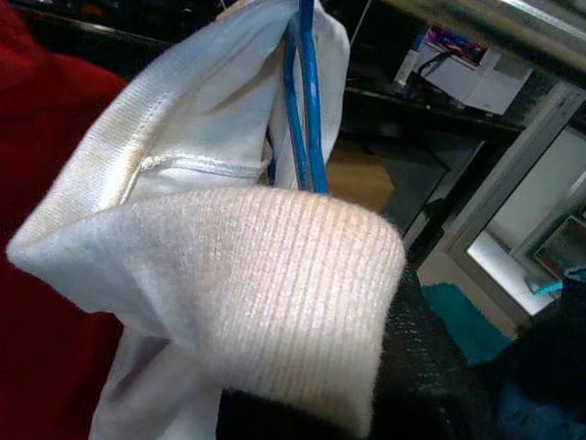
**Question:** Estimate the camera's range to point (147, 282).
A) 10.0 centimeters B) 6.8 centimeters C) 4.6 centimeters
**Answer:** B) 6.8 centimeters

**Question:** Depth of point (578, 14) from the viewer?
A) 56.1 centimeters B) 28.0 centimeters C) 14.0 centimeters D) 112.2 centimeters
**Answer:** C) 14.0 centimeters

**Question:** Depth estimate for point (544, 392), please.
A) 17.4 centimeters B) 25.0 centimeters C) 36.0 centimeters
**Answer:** C) 36.0 centimeters

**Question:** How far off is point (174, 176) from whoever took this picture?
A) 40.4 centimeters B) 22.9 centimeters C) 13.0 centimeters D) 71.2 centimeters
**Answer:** C) 13.0 centimeters

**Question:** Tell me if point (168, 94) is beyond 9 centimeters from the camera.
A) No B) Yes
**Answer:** B) Yes

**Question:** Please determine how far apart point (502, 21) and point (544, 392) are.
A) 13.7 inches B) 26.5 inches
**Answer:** A) 13.7 inches

